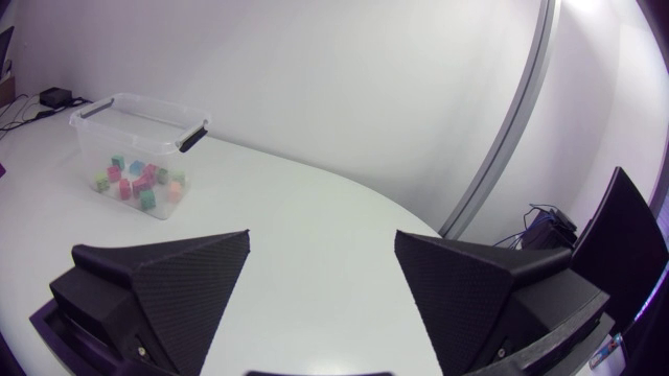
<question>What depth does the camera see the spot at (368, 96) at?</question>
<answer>roughly 27.6 inches</answer>
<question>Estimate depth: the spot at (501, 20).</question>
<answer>roughly 21.3 inches</answer>
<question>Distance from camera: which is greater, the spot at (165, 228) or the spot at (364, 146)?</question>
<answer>the spot at (364, 146)</answer>
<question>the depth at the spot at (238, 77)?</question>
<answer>roughly 26.0 inches</answer>
